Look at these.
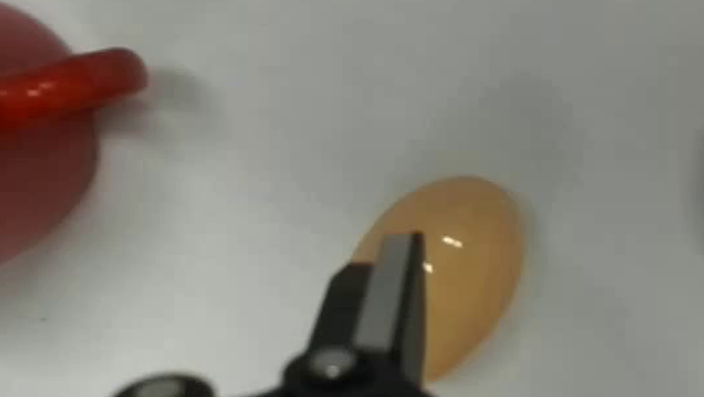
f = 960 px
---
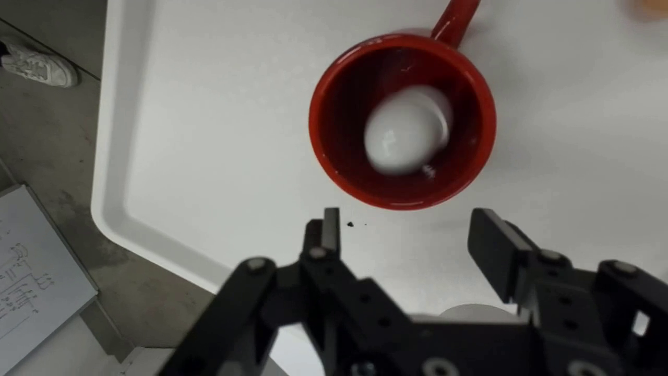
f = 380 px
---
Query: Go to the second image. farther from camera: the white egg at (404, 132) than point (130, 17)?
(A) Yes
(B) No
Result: (B) No
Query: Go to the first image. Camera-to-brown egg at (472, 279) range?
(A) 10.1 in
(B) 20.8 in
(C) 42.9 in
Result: (A) 10.1 in
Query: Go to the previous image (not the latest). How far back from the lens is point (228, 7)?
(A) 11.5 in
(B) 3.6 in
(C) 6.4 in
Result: (A) 11.5 in
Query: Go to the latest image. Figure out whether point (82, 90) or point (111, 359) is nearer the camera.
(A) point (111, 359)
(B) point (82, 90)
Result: (B) point (82, 90)
